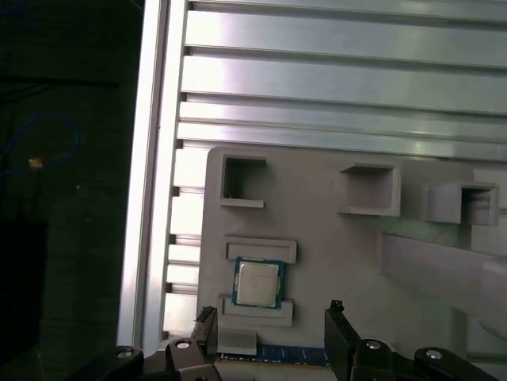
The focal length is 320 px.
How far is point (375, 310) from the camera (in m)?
0.251
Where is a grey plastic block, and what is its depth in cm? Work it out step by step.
Location: (236, 246)
Endpoints: (224, 247), (296, 251)
Size in pixels = √((296 − 224)² + (251 − 247)²) = 72 px
True size ≈ 5.5 cm
Distance from the camera = focal length × true size / size in pixels = 320 × 5.5 / 72 = 24.4 cm
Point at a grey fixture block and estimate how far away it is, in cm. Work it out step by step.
Location: (374, 182)
Endpoints: (369, 214), (372, 162)
Size in pixels = √((372 − 369)² + (214 − 162)²) = 52 px
True size ≈ 3.6 cm
Distance from the camera = focal length × true size / size in pixels = 320 × 3.6 / 52 = 22.2 cm
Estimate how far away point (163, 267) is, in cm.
26.1
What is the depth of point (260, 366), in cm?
24.8
